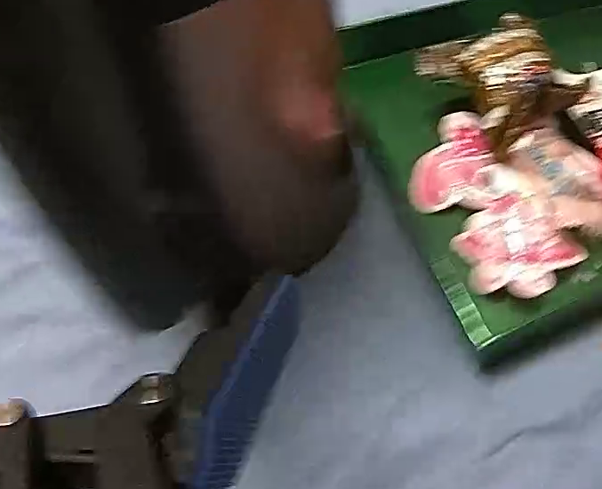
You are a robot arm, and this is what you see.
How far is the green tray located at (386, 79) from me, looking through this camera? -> 329 millimeters.
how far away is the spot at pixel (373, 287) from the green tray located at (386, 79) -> 145 millimeters.
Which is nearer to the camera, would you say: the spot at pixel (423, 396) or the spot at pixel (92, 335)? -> The spot at pixel (423, 396).
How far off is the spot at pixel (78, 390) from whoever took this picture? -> 244 millimeters.
